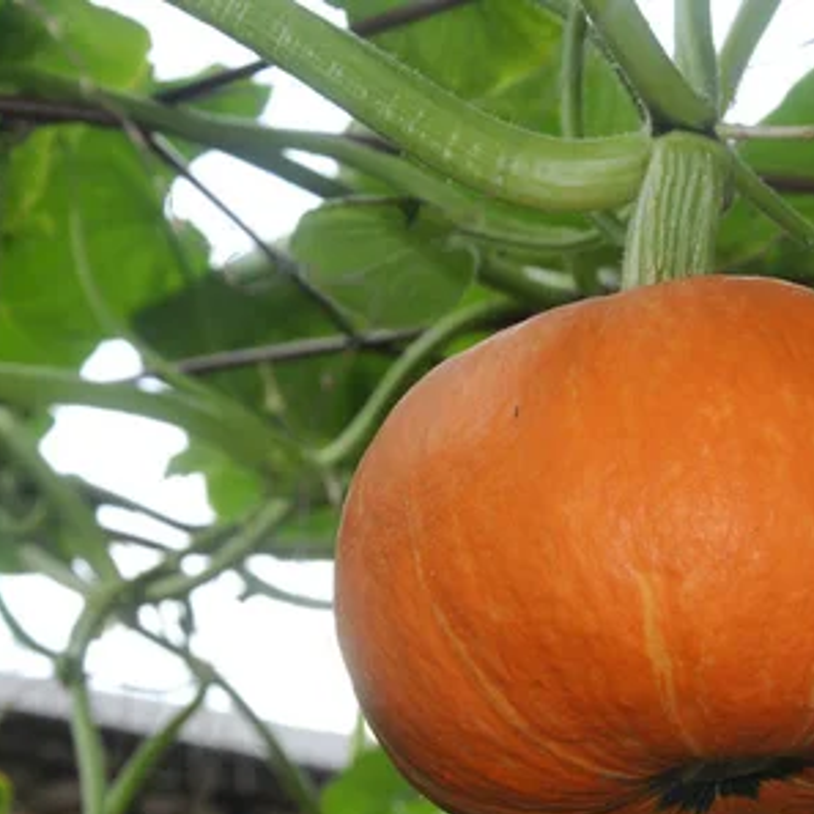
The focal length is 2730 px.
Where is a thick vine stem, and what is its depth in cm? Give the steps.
Location: (675, 212)
Opposite edges: (653, 283), (697, 138)
Span in the image = sqrt((697 - 653)^2 + (283 - 138)^2) = 152 px
Physical span: about 4.1 cm
Distance from the camera = focal length * physical span / span in the image = 2730 * 4.1 / 152 = 73.6 cm
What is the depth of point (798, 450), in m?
0.71
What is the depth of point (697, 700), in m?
0.72
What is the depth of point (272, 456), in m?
1.27
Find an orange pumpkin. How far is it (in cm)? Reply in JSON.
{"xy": [681, 563], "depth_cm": 70.7}
